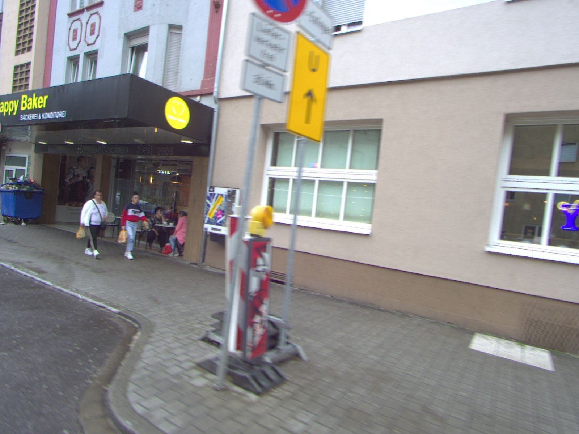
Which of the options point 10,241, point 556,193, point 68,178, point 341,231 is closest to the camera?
point 556,193

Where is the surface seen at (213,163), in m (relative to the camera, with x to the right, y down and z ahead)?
(-1.83, -1.24, 8.57)

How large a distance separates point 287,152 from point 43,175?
35.4ft

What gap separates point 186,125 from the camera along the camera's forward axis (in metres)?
7.99

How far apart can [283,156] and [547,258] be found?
207 inches

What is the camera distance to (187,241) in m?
9.14

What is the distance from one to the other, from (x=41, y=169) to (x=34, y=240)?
4726 mm

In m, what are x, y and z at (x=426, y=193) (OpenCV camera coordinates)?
(2.30, -0.37, 6.01)

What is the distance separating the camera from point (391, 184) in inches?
250

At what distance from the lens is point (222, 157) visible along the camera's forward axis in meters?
8.52

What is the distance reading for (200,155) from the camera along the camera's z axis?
8.97 meters

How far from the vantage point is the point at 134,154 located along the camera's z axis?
410 inches

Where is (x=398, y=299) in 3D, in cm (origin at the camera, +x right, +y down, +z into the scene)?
(190, 137, 618)

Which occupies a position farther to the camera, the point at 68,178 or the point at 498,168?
the point at 68,178

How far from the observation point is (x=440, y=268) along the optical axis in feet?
19.2

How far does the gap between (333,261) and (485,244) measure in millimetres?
2594

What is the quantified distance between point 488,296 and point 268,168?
5013 mm

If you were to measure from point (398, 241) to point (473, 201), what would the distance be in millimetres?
1316

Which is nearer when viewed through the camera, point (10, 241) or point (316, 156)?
point (316, 156)

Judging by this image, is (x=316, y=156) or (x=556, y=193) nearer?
(x=556, y=193)

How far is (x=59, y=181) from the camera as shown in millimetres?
14111

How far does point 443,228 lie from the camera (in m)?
5.86

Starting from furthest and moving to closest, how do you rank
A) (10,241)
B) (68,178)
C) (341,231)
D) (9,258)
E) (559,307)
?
(68,178) → (10,241) → (9,258) → (341,231) → (559,307)
